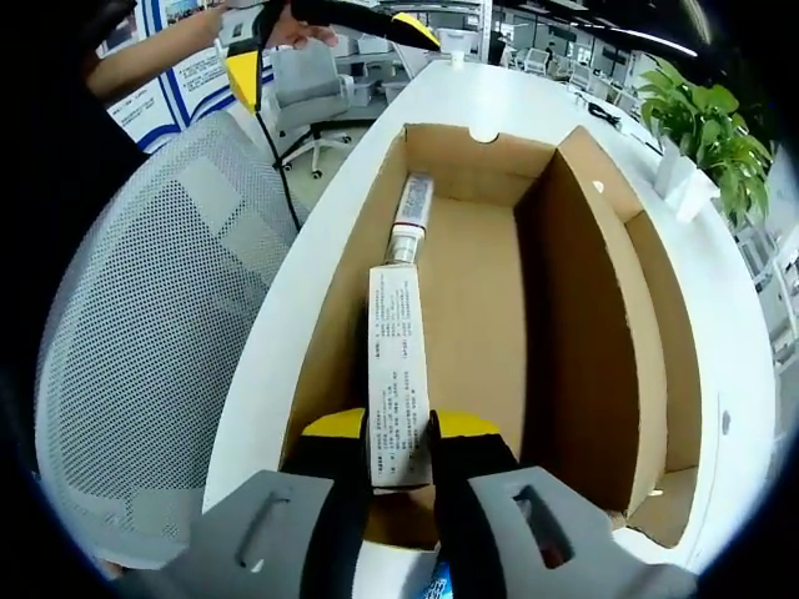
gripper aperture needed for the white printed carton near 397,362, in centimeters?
My estimate is 2.7 cm.
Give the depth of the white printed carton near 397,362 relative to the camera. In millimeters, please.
I'd estimate 123 mm.
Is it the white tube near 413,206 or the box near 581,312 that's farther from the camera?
Farther: the white tube
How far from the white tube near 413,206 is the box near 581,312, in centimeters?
~16.5 cm
